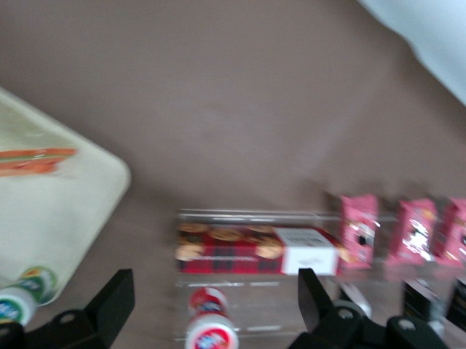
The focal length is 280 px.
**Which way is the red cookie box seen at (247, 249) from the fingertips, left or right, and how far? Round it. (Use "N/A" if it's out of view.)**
right: 1 inch

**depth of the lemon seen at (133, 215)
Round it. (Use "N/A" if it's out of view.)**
N/A

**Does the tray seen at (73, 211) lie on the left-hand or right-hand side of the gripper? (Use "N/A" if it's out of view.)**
left

